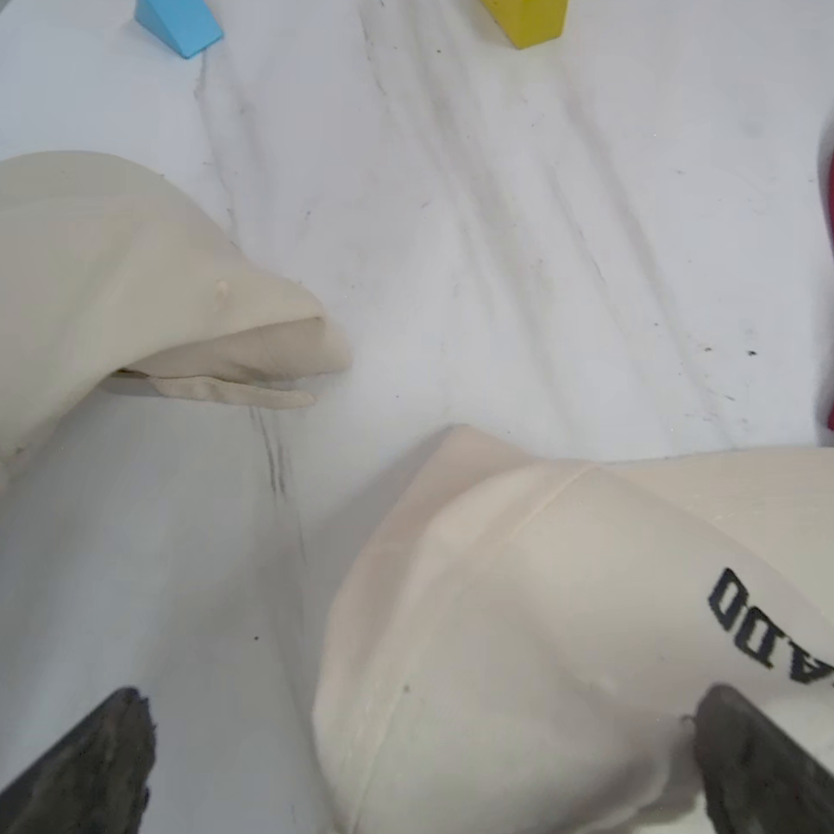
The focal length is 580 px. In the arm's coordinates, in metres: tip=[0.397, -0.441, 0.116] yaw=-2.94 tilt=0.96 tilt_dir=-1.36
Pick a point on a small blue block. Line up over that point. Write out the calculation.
Small blue block: pixel (172, 10)
Going straight down, the gripper lands at: (435, 727)
Error right in the picture ≈ -0.139 m
Error up in the picture ≈ 0.328 m
Picture right, in the arm's axes = (cos(yaw), sin(yaw)) = (cos(-2.94), sin(-2.94)) = (-0.980, -0.200)
Picture up, in the arm's axes = (-sin(yaw), cos(yaw)) = (0.200, -0.980)
Move = error right * picture right + error up * picture up = -0.139 * (-0.980, -0.200) + 0.328 * (0.200, -0.980) = (0.202, -0.294) m
New position = tip + move = (0.397, -0.441) + (0.202, -0.294) = (0.599, -0.735) m
Length of the move = sqrt(0.202^2 + (-0.294)^2) = 0.357 m
Lined up before the move (within 0.02 m)? 0.357 >= 0.02, so no
